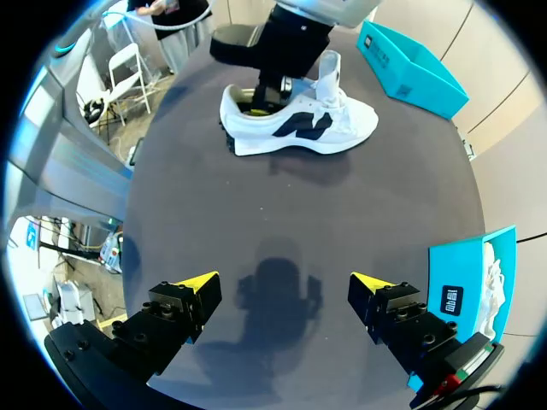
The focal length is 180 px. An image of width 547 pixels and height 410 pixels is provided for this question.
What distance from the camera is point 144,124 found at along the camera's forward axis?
1.253 metres

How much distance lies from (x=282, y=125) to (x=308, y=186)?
0.109 meters

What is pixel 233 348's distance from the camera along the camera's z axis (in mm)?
231

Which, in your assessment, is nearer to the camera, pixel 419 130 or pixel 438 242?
pixel 438 242

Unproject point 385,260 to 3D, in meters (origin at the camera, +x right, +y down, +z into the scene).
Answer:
(0.177, 0.088, 0.272)

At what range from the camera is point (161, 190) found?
29.1 cm

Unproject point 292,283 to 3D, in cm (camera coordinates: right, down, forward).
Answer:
(1.2, 11.3, 26.2)

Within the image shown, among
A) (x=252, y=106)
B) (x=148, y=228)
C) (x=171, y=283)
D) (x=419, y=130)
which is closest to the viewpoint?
(x=252, y=106)

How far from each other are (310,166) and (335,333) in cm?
29.4

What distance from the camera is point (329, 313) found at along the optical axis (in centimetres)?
25.1

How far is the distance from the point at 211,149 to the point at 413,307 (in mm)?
365

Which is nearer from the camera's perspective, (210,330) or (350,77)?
(210,330)

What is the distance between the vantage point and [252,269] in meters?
0.266

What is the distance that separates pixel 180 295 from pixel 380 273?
11.87 inches

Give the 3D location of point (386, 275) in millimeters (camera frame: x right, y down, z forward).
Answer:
(179, 115, 266)

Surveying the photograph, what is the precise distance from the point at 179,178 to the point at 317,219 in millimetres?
265

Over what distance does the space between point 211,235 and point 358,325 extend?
0.296 m

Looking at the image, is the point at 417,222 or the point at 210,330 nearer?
the point at 210,330

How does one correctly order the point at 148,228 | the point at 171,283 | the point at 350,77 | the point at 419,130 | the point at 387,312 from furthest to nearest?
the point at 350,77, the point at 419,130, the point at 148,228, the point at 171,283, the point at 387,312

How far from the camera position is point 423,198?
0.301 m

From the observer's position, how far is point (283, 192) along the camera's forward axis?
29.5 cm

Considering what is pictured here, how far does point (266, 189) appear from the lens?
0.971 feet

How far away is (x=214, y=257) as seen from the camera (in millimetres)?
268
